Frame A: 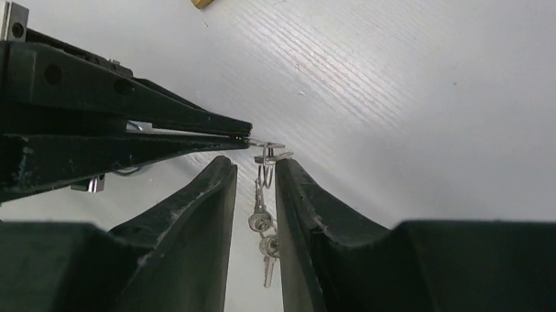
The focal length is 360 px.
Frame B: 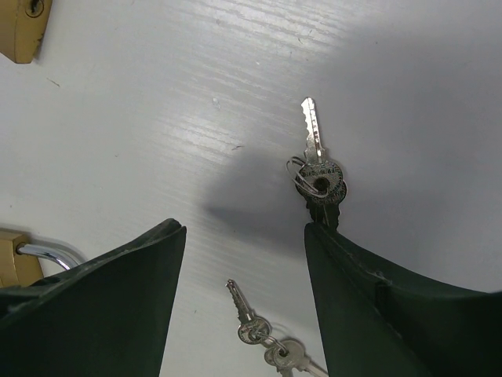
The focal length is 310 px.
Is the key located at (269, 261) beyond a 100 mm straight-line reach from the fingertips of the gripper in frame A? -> Yes
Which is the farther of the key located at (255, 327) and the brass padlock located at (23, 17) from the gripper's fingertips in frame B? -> The brass padlock
